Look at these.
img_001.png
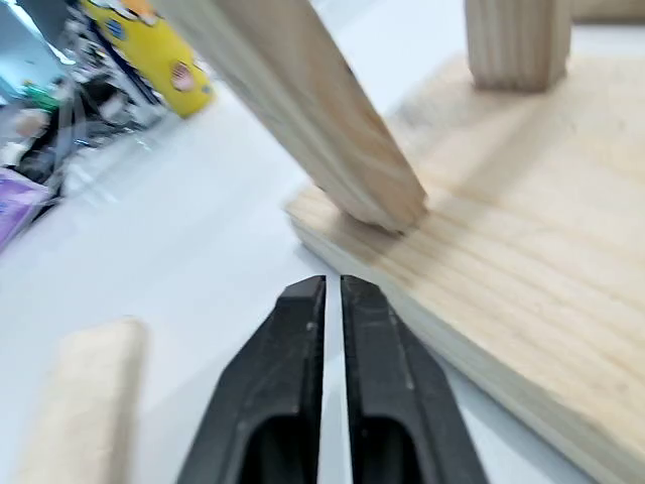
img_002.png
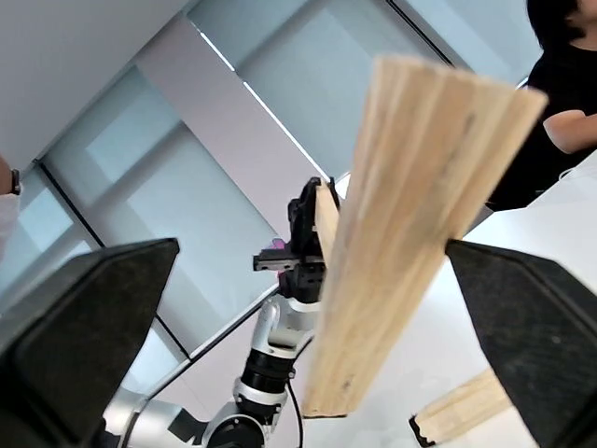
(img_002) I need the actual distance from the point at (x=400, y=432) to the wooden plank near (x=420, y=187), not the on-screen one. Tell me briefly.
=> About 39.8 cm apart.
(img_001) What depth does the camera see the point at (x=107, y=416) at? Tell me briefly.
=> The depth is 14.4 cm.
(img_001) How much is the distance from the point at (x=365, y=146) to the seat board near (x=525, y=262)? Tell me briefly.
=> Approximately 5.5 cm.
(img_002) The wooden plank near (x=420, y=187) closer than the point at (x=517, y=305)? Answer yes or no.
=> No
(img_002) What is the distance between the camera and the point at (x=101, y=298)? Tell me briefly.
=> About 6.1 cm.
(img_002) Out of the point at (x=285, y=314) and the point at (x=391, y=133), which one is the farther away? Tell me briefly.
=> The point at (x=285, y=314) is the farther one.
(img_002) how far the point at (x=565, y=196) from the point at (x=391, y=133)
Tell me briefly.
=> Close to 77.6 cm.
